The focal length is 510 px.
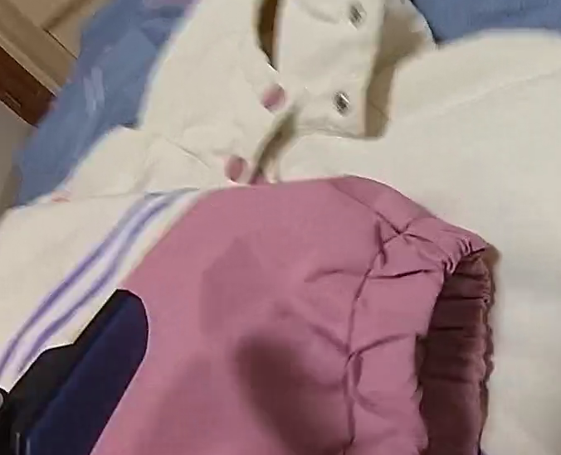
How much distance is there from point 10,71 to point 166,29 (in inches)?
66.20

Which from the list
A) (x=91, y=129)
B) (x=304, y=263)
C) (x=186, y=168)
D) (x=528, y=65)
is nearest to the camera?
(x=304, y=263)

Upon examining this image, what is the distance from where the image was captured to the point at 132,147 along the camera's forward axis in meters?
0.381

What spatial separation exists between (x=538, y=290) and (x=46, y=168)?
0.584 metres

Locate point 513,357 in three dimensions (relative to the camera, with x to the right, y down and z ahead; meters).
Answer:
(0.072, 0.044, 0.148)

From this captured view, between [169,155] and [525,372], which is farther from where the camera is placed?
[169,155]

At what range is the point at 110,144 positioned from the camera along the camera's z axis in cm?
40.3

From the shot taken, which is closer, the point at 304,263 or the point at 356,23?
the point at 304,263

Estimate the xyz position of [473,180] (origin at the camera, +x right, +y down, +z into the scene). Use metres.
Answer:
(0.075, -0.017, 0.189)

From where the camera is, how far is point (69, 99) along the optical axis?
2.149ft

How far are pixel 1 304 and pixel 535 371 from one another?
1.035 ft

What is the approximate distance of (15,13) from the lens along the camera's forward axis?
43.12 inches

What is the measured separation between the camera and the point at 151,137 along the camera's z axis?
0.369 meters

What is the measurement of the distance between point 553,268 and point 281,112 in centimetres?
18.1

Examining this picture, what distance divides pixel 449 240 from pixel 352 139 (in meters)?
0.121

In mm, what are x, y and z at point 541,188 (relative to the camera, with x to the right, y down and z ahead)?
(94, -12, 167)

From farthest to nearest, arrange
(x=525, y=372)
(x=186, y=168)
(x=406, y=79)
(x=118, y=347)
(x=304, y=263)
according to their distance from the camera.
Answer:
(x=186, y=168) > (x=406, y=79) > (x=304, y=263) > (x=525, y=372) > (x=118, y=347)

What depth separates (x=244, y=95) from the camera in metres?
0.308

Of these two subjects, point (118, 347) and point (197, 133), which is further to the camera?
point (197, 133)

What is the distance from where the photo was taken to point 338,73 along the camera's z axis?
263mm

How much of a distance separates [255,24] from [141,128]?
0.131m

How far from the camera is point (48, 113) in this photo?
2.293ft

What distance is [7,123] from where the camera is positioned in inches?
78.96
